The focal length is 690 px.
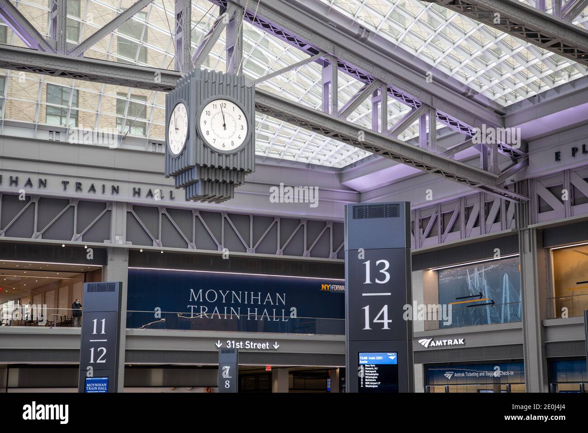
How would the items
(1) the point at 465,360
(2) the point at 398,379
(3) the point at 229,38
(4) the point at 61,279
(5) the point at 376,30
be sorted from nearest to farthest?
(2) the point at 398,379, (3) the point at 229,38, (5) the point at 376,30, (1) the point at 465,360, (4) the point at 61,279

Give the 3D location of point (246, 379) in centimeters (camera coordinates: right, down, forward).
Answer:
(-348, 1202, 5116)

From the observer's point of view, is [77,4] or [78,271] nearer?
[77,4]

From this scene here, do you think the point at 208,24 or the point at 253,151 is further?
the point at 208,24

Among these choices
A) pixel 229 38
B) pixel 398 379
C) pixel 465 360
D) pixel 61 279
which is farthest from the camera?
pixel 61 279

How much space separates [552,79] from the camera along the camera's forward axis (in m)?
28.4

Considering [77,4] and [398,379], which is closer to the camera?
[398,379]

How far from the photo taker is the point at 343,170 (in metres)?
40.9

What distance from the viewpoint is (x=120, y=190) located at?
3634cm

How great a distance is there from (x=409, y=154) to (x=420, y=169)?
1.80 metres

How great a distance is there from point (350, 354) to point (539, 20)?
9.52 m

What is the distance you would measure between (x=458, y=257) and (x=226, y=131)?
865 inches

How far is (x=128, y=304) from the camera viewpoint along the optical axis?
3831 centimetres

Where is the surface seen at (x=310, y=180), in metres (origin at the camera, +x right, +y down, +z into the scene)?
(0.96, -2.07, 40.44)

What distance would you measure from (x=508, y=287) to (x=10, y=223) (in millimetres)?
24710

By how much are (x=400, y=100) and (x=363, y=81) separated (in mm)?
2040

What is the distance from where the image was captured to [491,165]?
29.2 metres

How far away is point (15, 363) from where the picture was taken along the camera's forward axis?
109 ft

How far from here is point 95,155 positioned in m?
35.9

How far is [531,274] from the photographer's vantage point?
31.0m

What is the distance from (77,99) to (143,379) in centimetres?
1655

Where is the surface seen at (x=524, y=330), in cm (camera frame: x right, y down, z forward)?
(1028, 507, 3091)

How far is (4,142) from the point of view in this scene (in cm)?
3419
